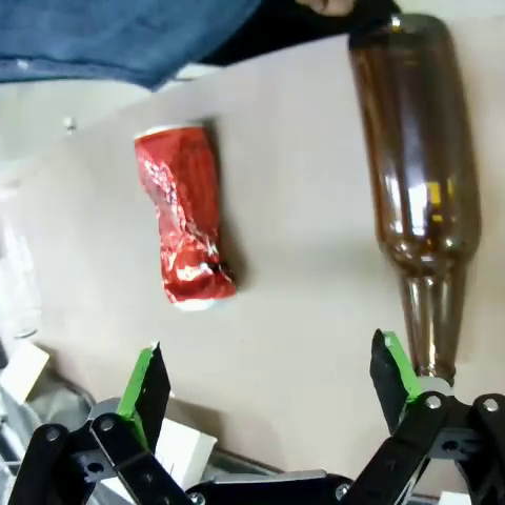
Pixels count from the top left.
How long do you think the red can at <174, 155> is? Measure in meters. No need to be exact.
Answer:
approximately 0.12 meters
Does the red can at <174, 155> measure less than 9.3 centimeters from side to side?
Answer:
yes
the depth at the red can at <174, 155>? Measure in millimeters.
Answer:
approximately 236 millimeters
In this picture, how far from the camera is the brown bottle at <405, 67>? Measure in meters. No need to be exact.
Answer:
approximately 0.14 meters
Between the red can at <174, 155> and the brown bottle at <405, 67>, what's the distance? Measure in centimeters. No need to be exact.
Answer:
approximately 15 centimeters
